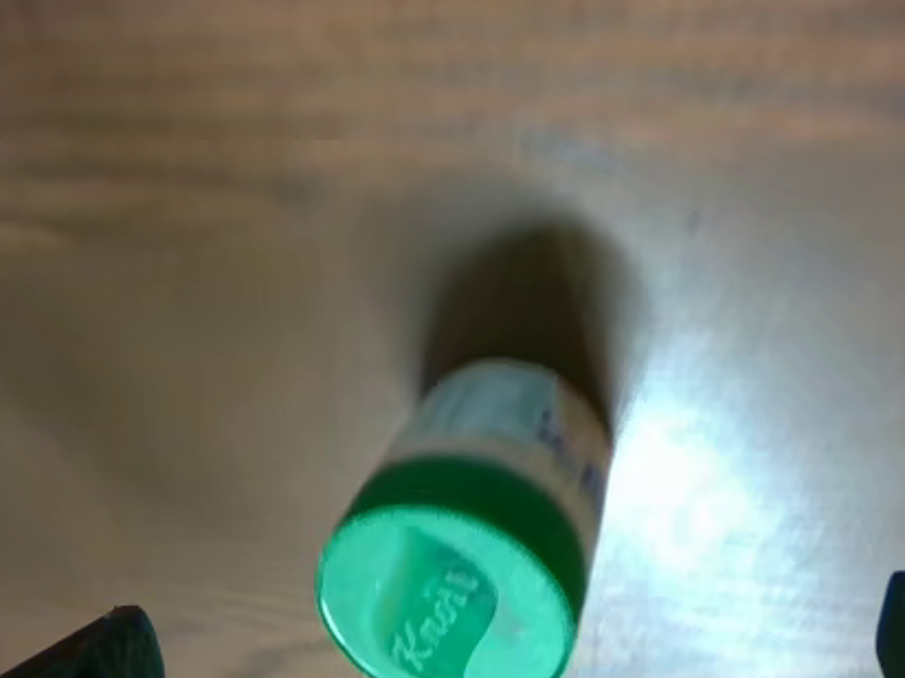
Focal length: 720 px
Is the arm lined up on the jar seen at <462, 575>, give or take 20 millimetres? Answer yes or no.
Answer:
no
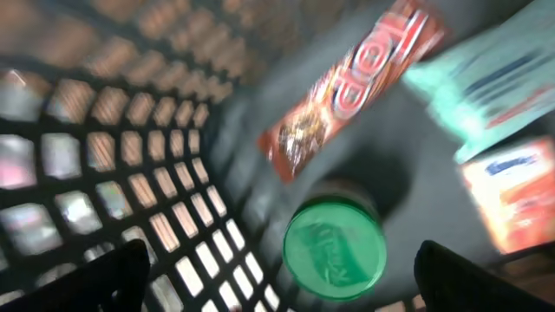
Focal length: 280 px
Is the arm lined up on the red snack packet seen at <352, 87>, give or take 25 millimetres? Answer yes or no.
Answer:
no
